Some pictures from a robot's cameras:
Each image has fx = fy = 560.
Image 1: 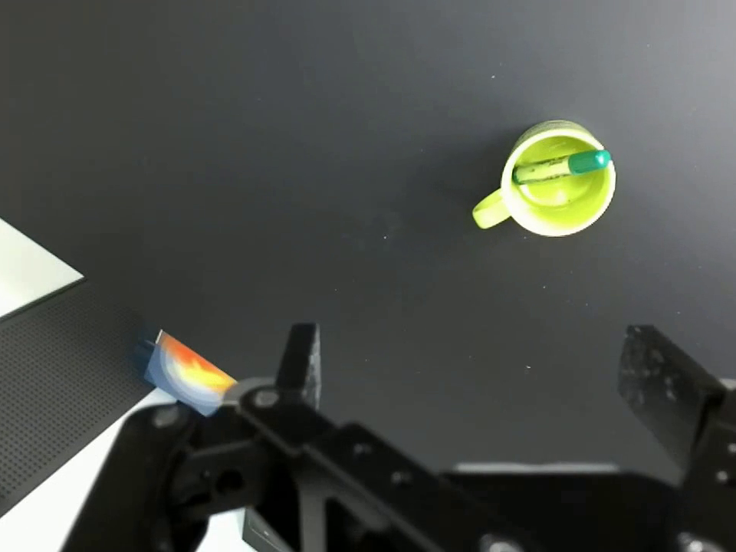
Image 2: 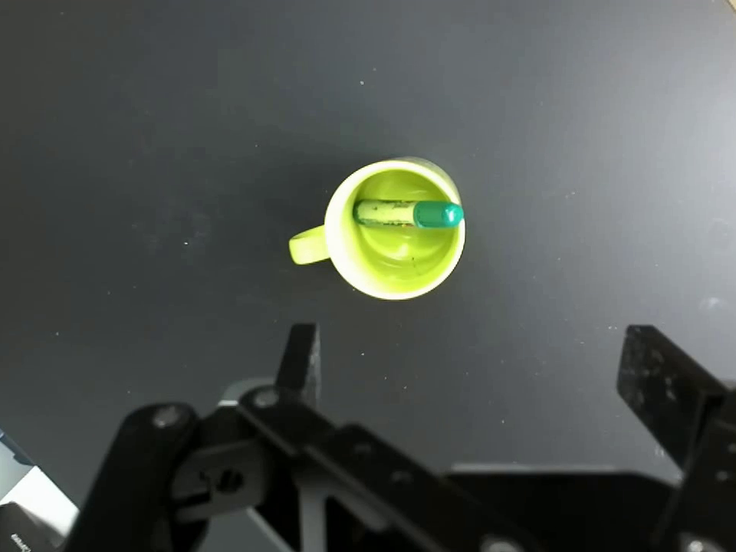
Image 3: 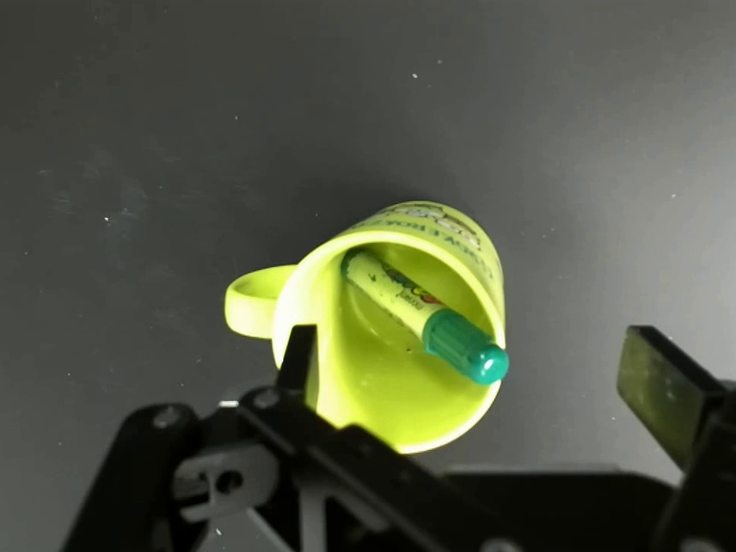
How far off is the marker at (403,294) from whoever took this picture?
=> Roughly 8.9 inches.
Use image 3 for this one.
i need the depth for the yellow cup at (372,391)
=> Roughly 9.9 inches.
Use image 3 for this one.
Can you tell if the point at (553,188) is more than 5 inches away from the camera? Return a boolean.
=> True
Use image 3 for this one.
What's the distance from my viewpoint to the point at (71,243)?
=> Roughly 13.4 inches.
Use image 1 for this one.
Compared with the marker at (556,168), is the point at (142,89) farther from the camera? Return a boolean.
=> True
